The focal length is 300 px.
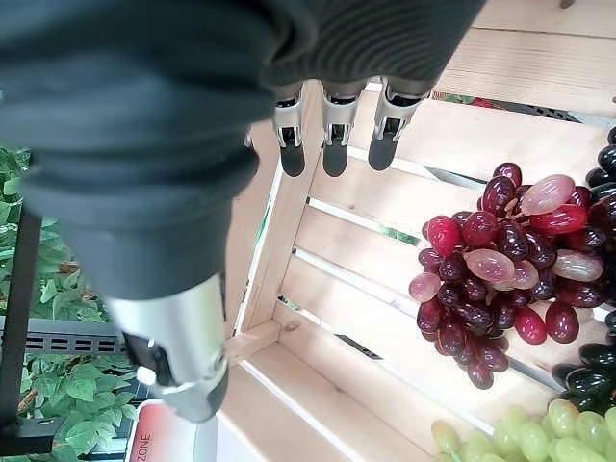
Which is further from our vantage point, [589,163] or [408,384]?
[408,384]

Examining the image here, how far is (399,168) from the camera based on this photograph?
266 mm

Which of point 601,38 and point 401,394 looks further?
point 401,394

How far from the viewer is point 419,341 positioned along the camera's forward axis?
0.861 feet

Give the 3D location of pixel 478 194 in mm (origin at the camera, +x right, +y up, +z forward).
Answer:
(141, 39, 232)

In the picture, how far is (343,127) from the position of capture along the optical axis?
0.541ft

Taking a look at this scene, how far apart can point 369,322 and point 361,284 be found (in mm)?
37

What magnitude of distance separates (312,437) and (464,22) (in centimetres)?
27.1

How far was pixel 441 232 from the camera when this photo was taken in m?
0.195

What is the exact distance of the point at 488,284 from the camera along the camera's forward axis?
19.7cm

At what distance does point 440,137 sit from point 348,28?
21.7 centimetres

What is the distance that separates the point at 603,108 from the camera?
0.609ft

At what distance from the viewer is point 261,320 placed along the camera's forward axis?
34.3 centimetres

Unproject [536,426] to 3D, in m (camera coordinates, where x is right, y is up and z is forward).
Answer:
(0.154, -0.115, 0.191)

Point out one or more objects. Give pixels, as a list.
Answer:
- slats (366, 328)

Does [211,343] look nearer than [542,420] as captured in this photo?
Yes

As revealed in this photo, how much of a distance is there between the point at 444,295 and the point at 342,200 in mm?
135

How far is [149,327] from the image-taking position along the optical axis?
65 mm
